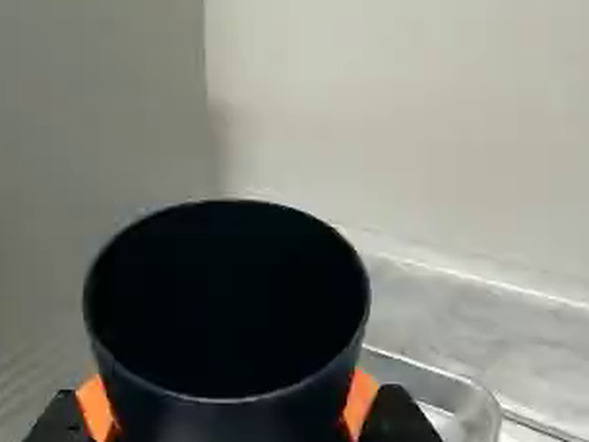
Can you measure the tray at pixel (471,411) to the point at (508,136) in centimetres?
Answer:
A straight line from the tray at pixel (471,411) to the point at (508,136) would be 18.5 cm long.
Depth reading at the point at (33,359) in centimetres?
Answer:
The scene depth at the point at (33,359) is 23.5 cm.
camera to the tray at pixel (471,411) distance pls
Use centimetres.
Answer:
From where the picture was taken, the tray at pixel (471,411) is about 32.2 cm away.
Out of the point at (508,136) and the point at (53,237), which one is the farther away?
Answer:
Of the point at (508,136) and the point at (53,237), the more distant from the viewpoint is the point at (508,136).
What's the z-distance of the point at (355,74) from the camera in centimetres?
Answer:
The z-distance from the camera to the point at (355,74) is 36.1 cm.
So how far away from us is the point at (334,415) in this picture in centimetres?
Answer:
The distance between the lens and the point at (334,415) is 12.0 cm.
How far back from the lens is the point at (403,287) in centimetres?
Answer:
The point at (403,287) appears at a camera distance of 37.0 cm.
